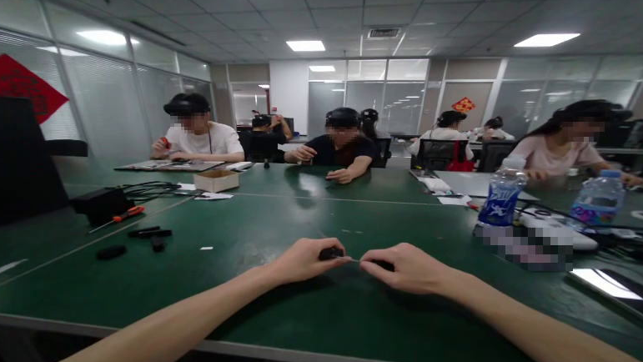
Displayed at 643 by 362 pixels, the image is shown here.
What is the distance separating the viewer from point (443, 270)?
33.5 cm

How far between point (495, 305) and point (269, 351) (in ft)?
0.86

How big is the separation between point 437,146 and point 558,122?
124.5cm

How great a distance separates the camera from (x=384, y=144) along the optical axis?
261.5 cm

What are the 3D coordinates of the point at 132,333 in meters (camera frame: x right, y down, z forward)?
(-0.185, 0.197, 0.245)

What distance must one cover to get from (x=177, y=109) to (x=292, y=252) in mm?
1365

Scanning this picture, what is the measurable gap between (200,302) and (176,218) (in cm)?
43.1

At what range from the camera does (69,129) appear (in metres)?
3.49

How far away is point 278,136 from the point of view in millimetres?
2993

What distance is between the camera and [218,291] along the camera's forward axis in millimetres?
304

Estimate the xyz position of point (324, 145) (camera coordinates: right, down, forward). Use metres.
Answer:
(0.014, -0.265, 1.481)

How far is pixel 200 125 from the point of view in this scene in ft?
4.67

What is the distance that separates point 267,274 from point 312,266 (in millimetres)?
68

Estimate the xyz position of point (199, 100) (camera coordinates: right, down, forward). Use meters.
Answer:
(-0.672, -0.589, 1.422)

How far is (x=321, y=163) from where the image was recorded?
1500mm

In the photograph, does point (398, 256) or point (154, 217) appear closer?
point (398, 256)

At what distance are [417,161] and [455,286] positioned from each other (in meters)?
2.67

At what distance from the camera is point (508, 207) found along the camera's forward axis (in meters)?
0.61

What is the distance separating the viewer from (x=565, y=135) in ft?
4.31
